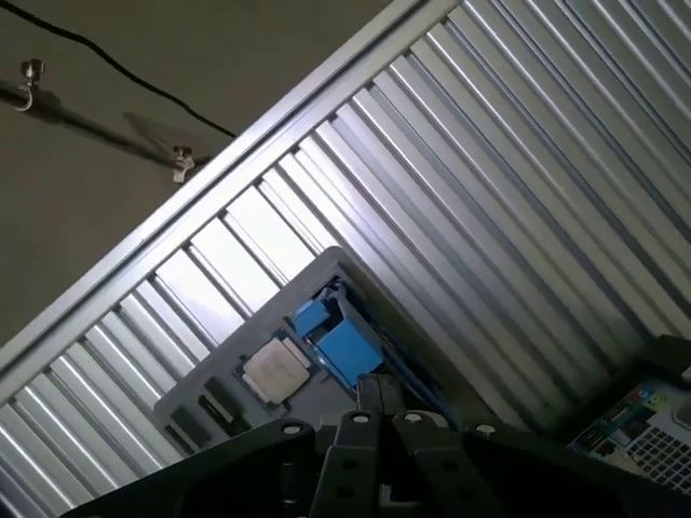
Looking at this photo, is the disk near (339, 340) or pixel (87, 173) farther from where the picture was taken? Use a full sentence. Looking at the disk near (339, 340) and pixel (87, 173), the one further back is pixel (87, 173).
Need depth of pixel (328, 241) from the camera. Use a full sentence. The camera sees pixel (328, 241) at a depth of 348 millimeters.
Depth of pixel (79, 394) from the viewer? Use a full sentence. Pixel (79, 394) lies at roughly 354 millimeters from the camera.
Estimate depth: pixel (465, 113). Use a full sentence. The depth of pixel (465, 113) is 345 millimeters.
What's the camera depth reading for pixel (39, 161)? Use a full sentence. The estimated depth of pixel (39, 161) from the camera is 1072 millimeters.
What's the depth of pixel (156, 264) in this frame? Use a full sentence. Pixel (156, 264) sits 348 millimeters from the camera.
